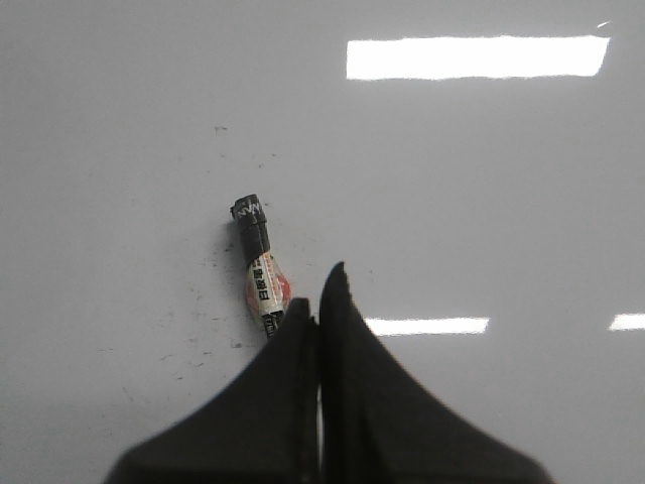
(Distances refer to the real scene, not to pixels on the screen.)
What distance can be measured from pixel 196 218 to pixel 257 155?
65mm

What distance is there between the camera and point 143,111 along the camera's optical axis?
1.220 ft

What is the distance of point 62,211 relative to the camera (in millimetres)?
350

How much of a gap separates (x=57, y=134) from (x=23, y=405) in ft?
0.611

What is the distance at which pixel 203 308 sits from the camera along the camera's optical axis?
339mm

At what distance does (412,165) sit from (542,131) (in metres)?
0.108

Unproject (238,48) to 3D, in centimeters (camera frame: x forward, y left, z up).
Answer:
(38.9, 6.7, 13.4)

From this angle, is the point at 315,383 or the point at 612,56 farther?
the point at 612,56

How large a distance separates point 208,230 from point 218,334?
73 mm

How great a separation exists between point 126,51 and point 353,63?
0.574 ft

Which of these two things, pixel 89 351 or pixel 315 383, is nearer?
pixel 315 383

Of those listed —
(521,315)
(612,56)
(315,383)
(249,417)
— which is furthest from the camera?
(612,56)

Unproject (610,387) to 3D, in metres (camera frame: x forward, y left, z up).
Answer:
(0.342, -0.197, -0.115)

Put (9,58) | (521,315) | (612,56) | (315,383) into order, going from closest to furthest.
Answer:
(315,383) → (521,315) → (9,58) → (612,56)

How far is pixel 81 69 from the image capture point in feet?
1.235

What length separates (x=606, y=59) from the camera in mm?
406

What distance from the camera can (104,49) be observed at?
1.251 ft

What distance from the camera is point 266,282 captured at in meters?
0.319

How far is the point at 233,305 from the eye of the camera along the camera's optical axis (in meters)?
0.341

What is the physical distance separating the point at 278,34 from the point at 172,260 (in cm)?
19.4

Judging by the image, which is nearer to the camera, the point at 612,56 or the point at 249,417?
the point at 249,417

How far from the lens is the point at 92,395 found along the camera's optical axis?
320mm

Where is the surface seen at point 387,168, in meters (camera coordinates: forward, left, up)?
(0.373, -0.048, 0.038)
